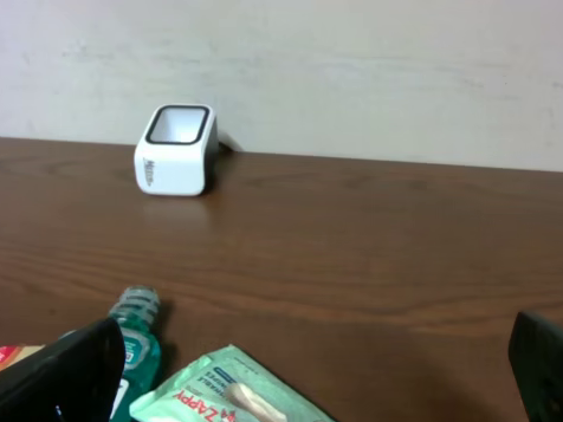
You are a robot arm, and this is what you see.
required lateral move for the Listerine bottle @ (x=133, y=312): left
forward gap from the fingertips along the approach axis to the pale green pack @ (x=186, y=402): 7.9 centimetres
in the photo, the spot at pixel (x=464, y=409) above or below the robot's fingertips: below
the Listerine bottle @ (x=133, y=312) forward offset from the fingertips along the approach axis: 15.2 centimetres
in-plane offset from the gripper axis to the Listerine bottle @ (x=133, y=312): 13.1 centimetres to the left and 11.3 centimetres down
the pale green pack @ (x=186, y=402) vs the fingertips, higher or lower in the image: lower
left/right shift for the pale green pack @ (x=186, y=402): 7.1 centimetres to the left
